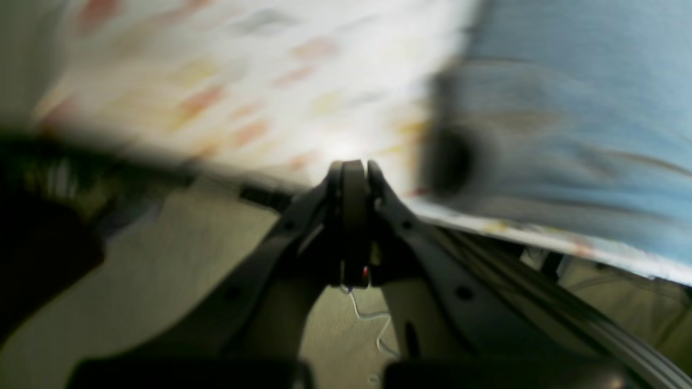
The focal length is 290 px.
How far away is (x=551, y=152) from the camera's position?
197 millimetres

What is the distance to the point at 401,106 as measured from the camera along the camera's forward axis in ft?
0.548

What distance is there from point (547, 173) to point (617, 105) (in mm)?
71

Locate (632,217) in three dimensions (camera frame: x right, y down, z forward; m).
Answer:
(0.219, 0.015, 0.225)

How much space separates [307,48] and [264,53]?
21mm

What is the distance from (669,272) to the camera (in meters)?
0.253

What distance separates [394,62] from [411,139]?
4.3cm

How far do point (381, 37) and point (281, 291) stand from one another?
13.9 cm

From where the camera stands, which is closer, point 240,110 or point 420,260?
point 420,260

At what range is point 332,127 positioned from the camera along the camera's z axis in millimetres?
159

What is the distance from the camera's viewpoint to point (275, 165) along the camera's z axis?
0.483 feet

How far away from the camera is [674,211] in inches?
9.37

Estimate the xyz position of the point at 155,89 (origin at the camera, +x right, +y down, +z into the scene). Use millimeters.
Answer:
(-86, -48, 129)

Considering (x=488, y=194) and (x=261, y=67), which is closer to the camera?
(x=261, y=67)

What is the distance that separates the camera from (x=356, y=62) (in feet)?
0.506

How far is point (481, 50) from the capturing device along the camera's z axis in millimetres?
169

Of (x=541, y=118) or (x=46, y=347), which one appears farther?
(x=46, y=347)
